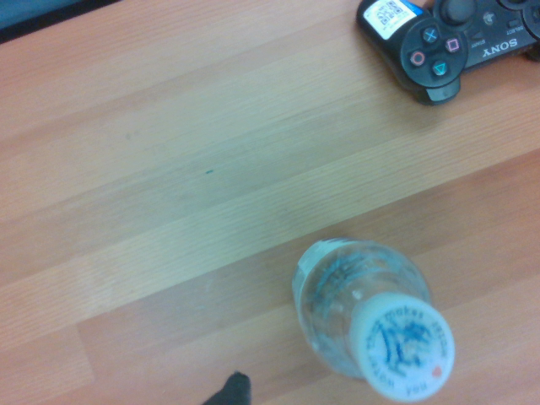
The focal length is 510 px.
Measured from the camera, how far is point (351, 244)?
264 millimetres

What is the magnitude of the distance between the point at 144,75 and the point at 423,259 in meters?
0.25

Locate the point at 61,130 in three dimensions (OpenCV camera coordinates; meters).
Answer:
(-0.156, -0.050, 0.384)

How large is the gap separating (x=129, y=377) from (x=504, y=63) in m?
0.36

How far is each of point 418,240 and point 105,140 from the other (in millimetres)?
246

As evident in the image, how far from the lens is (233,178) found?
15.11 inches

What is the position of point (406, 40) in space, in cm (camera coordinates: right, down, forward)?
(9.0, -10.5, 34.5)

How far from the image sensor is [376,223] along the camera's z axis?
0.38 m

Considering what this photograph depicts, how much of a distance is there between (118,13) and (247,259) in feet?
0.69

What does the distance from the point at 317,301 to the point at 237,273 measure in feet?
0.45

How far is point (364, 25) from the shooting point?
0.37 metres

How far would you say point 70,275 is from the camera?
0.38 m

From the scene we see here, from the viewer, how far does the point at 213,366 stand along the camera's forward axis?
0.37m

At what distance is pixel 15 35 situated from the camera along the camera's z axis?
1.274 ft

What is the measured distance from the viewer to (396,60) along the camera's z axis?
1.154 ft

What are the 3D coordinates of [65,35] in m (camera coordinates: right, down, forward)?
(-0.155, -0.122, 0.389)

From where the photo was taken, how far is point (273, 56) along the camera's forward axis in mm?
391

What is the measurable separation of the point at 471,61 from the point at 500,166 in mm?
85
